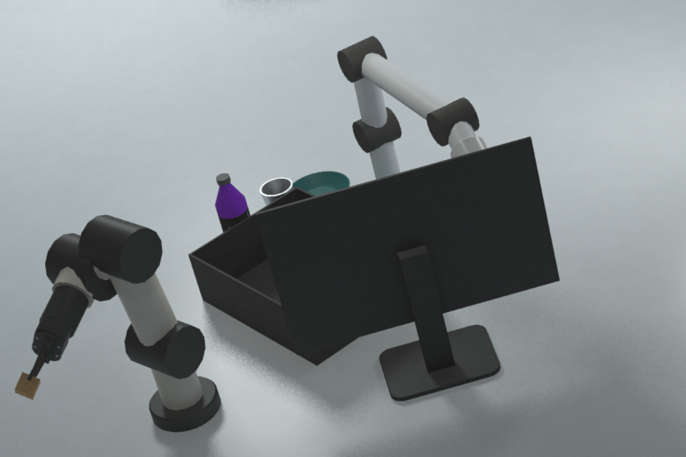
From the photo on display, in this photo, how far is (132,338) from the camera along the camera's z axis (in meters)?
3.840

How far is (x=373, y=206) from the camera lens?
3.674 metres

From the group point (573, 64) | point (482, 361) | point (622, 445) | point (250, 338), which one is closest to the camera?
point (622, 445)

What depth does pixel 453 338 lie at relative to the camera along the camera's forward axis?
3928 mm

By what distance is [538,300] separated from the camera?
156.98 inches

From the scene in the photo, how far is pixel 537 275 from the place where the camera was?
150.01 inches

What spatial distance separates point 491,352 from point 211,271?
25.44 inches

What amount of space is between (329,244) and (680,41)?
1404 mm

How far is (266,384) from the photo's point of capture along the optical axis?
12.981 feet

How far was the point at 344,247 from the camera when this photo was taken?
370.9 centimetres

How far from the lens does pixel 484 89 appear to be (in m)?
4.746

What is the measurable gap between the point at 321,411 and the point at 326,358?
0.544 ft

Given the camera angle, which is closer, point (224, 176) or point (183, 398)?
point (183, 398)

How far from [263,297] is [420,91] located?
0.531 meters

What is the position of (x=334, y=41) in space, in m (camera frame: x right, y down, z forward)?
(-0.023, -0.483, 5.130)

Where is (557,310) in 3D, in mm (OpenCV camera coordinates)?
(424, 162, 3947)

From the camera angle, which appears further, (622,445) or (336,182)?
(336,182)
